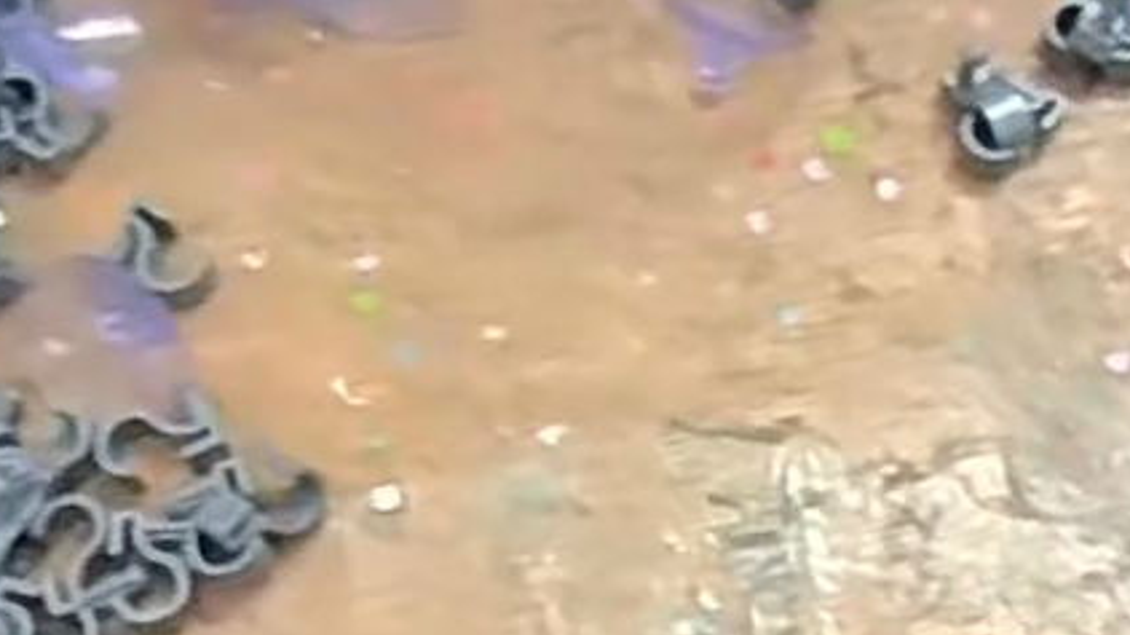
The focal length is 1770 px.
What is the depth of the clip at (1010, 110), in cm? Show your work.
Edges: (942, 85), (1050, 143)
Actual size ≈ 2.8 cm
Size in the image = √((1050 - 942)² + (143 - 85)²) = 123 px
Distance = focal length · actual size / size in the image = 1770 · 2.8 / 123 = 40.3 cm
